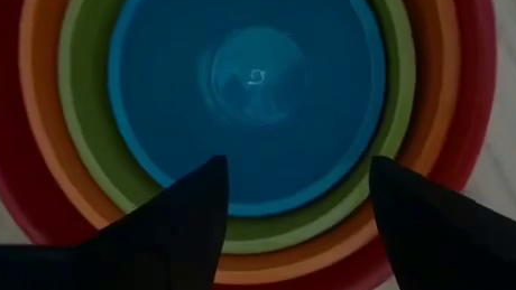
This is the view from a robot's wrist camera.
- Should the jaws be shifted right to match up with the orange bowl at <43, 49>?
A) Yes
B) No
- B) No
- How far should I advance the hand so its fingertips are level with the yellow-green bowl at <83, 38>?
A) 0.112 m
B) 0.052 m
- A) 0.112 m
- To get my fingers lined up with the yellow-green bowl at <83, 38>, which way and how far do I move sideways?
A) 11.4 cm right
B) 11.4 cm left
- B) 11.4 cm left
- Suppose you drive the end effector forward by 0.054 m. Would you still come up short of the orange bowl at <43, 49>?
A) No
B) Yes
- B) Yes
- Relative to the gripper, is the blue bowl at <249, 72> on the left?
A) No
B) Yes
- B) Yes
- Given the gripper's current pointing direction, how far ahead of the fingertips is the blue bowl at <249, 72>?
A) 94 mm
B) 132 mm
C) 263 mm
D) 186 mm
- B) 132 mm
